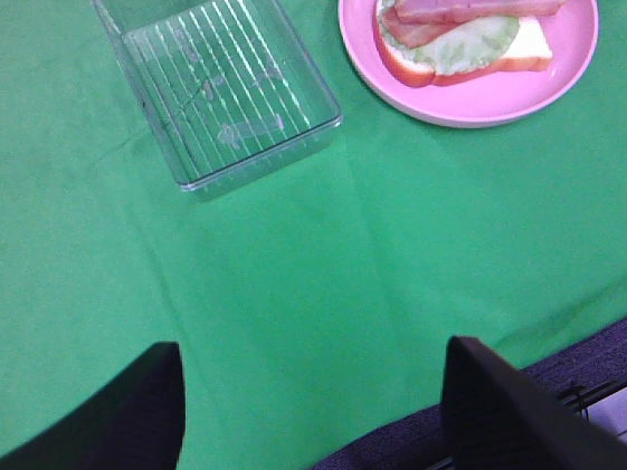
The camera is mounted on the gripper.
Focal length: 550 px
### Based on the wrist camera, what up or down move of the end effector aligns it with the plate at (497, 98)?
up: 14 mm

### Looking through the wrist camera, do I go up or down to face the bacon at (414, 35) head-on?
up

### How far is the plate at (497, 98) laterally from where the fingertips are?
right: 159 mm

### how much further does the gripper need to advance to be level with the plate at (497, 98)
roughly 363 mm

### If you want to line up with the bacon at (414, 35), is it a left or a right move?
right

### Report the depth value at the bacon at (414, 35).
roughly 446 mm

